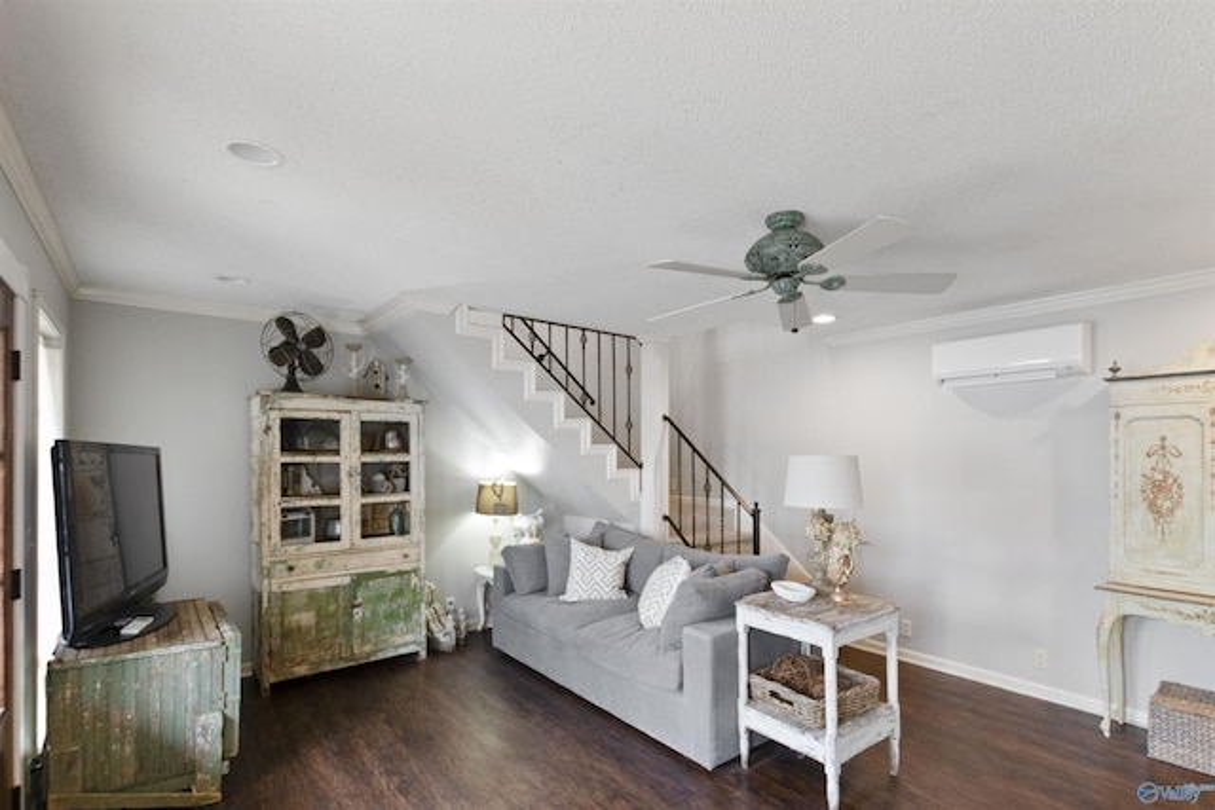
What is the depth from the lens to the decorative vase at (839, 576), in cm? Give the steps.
Edge pixels: (843, 549), (838, 603)
Real span across the view ≈ 25.9 cm
Span in the image = √((843 − 838)² + (603 − 549)²) = 54 px
Focal length ≈ 630 px
Distance = focal length × real span ÷ span in the image = 630 × 25.9 ÷ 54 = 302.2 cm
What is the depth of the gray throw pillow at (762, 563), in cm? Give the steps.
Edge pixels: (735, 568), (789, 566)
Real span across the view ≈ 30.8 cm
Span in the image = √((789 − 735)² + (568 − 566)²) = 54 px
Distance = focal length × real span ÷ span in the image = 630 × 30.8 ÷ 54 = 359.3 cm
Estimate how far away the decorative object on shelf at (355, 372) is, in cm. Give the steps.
Edge pixels: (353, 342), (355, 397)
Real span across the view ≈ 40.8 cm
Span in the image = √((355 − 353)² + (397 − 342)²) = 55 px
Distance = focal length × real span ÷ span in the image = 630 × 40.8 ÷ 55 = 467.3 cm
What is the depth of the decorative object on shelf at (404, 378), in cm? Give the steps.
Edge pixels: (403, 356), (403, 401)
Real span across the view ≈ 32.8 cm
Span in the image = 401 − 356 = 45 px
Distance = focal length × real span ÷ span in the image = 630 × 32.8 ÷ 45 = 459.2 cm
